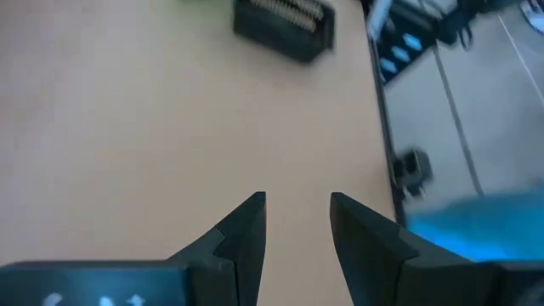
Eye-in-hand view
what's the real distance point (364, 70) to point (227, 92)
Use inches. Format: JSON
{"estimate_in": 12.3}
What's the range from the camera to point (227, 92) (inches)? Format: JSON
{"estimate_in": 15.1}
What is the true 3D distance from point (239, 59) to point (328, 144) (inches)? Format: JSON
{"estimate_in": 7.5}
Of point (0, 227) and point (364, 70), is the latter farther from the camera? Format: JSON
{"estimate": true}
